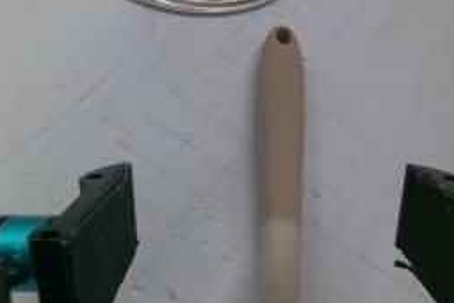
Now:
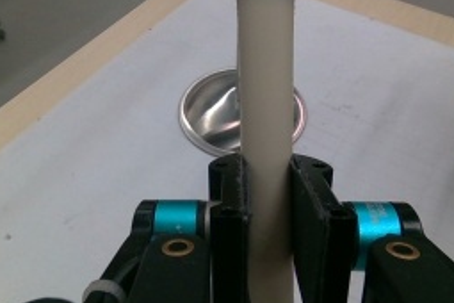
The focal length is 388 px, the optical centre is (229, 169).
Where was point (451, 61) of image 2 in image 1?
out of view
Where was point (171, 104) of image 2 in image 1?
out of view
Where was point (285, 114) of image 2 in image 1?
moved
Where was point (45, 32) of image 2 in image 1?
out of view
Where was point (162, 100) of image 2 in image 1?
out of view
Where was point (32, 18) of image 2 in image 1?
out of view
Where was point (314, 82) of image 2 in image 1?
out of view
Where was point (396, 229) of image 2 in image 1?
on the gripper
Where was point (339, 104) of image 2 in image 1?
out of view
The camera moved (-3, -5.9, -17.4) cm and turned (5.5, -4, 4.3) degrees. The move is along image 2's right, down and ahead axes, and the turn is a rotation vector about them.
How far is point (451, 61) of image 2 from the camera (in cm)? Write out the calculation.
Same point in image 1: out of view, so can't triangulate
Depth by eye: about 51.3 cm
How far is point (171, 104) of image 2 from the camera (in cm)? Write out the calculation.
Same point in image 1: out of view, so can't triangulate
Depth by eye: about 46.1 cm
